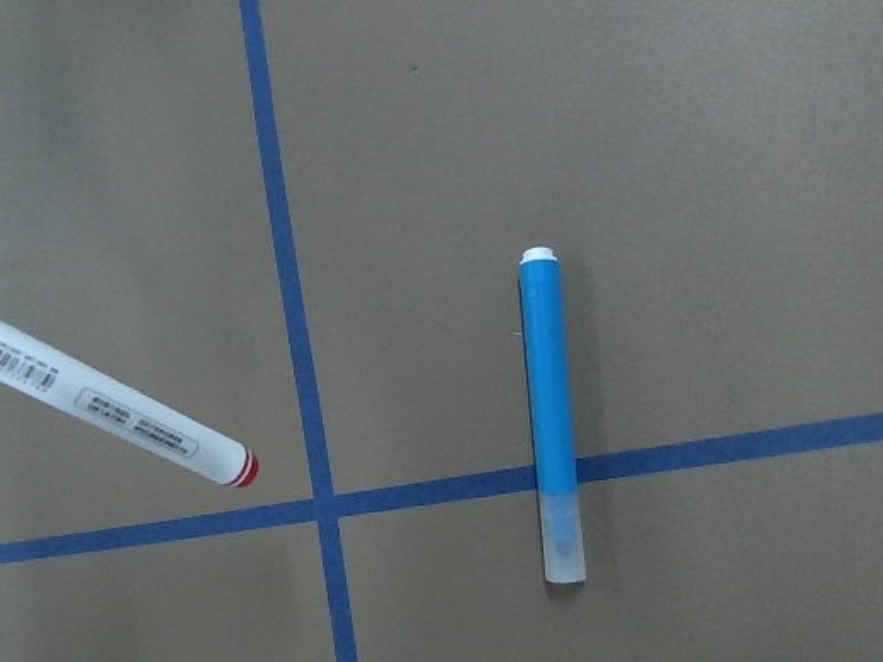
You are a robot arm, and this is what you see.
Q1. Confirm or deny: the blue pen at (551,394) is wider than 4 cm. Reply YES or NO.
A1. NO

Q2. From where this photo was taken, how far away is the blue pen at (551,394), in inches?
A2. That's 12.2 in.

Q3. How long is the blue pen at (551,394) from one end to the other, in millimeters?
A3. Roughly 134 mm.

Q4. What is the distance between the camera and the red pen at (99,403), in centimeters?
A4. Estimated at 23.1 cm.

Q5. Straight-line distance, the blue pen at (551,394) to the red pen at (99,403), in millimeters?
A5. They're about 171 mm apart.

